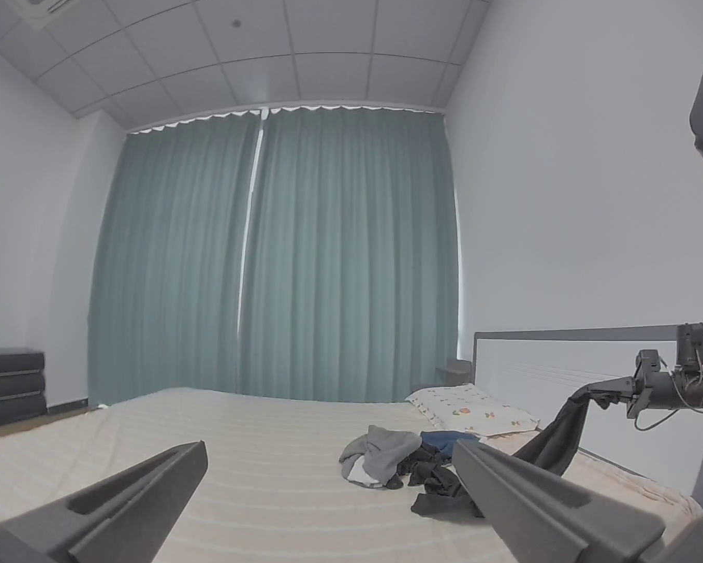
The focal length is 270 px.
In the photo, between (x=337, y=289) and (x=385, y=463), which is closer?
(x=385, y=463)

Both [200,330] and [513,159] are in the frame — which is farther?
[200,330]

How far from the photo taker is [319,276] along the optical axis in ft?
6.618

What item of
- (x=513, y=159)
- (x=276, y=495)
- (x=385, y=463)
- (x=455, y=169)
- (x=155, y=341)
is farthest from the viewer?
(x=455, y=169)

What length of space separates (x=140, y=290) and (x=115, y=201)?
1.041m

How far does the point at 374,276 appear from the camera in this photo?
6.684 ft

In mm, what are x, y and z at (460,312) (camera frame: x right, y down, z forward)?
(844, 225, 2004)

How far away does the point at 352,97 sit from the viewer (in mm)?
2261

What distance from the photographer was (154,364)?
1.801m

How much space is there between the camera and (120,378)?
1.747m

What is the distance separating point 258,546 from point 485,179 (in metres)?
2.073

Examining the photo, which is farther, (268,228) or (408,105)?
(408,105)

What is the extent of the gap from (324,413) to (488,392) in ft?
3.113

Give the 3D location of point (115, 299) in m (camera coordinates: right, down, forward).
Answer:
(-2.110, 0.098, 1.879)

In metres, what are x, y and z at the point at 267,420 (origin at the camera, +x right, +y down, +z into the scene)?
(-0.386, 0.639, 1.102)

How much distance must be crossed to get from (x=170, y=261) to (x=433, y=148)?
247.2 centimetres

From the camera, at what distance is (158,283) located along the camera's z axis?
1938mm

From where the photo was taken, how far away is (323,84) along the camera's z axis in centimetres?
208.7

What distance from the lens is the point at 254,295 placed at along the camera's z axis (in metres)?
1.971

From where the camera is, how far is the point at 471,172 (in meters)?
1.877

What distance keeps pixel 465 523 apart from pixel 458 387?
115.8 cm

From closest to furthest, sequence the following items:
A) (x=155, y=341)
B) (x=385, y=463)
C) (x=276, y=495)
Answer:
1. (x=276, y=495)
2. (x=385, y=463)
3. (x=155, y=341)

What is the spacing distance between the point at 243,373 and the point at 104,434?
1.247m
